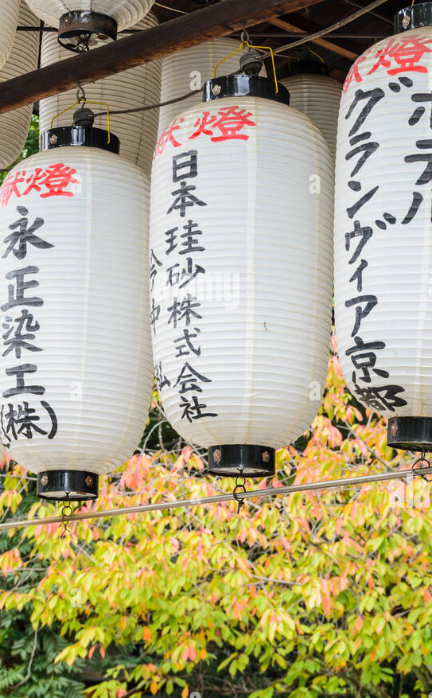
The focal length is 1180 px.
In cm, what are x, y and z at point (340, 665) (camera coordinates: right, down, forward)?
(66, 167, 627)

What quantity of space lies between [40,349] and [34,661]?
6.30 metres

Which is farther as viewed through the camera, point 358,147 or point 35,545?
point 35,545

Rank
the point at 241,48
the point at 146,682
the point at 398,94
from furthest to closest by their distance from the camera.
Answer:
the point at 146,682 > the point at 241,48 > the point at 398,94

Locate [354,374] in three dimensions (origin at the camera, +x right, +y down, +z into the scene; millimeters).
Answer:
(241, 44, 2054)

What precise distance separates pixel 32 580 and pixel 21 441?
6.23 meters

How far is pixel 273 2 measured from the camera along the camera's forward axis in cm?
211

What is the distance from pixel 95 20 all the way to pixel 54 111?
2.34 ft

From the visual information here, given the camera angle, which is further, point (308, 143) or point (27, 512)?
point (27, 512)

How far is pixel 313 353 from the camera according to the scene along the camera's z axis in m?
2.31

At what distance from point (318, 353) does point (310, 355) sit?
4cm

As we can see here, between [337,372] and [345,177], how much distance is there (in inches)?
156

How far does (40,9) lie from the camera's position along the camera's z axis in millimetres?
2451

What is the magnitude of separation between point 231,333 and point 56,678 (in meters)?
6.35

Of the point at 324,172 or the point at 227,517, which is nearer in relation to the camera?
the point at 324,172

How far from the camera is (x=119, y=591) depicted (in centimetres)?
583

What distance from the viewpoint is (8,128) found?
11.0 feet

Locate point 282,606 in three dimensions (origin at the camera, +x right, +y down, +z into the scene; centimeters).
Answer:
(33, 128, 591)

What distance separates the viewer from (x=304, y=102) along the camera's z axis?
308 cm

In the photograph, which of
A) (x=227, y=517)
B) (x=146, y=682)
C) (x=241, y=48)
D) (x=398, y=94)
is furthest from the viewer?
(x=146, y=682)

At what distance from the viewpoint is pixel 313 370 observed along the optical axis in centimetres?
231

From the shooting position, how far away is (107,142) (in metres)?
2.58

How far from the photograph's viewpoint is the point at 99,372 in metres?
2.46
